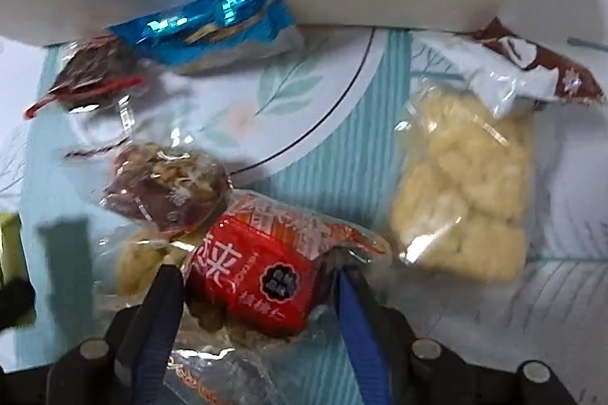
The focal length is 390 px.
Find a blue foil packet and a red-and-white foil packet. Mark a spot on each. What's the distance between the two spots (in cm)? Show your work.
Blue foil packet: pixel (209, 34), depth ≈ 15.3 cm
Red-and-white foil packet: pixel (255, 261), depth ≈ 11.6 cm
Gap across the image ≈ 8.6 cm
Depth gap = 15.3 - 11.6 = 3.7 cm
Distance = √(gap across the image² + depth gap²) = √(8.6² + 3.7²) = 9.4 cm
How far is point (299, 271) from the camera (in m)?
0.12
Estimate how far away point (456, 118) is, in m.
0.13
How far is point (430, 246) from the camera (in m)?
0.13
